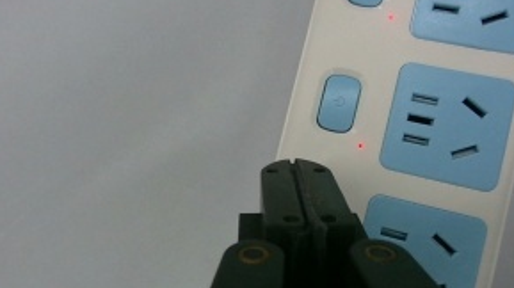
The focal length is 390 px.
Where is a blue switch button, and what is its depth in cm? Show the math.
Position in the image: (340, 95)
Opposite edges: (332, 131), (346, 76)
Span in the image = √((346 - 332)² + (131 - 76)²) = 57 px
True span ≈ 1.8 cm
Distance from the camera = focal length · true span / span in the image = 390 · 1.8 / 57 = 12.3 cm
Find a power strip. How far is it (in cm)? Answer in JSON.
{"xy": [415, 89], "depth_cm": 11.9}
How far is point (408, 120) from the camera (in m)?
0.119
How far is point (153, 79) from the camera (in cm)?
16.9
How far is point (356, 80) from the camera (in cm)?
12.3
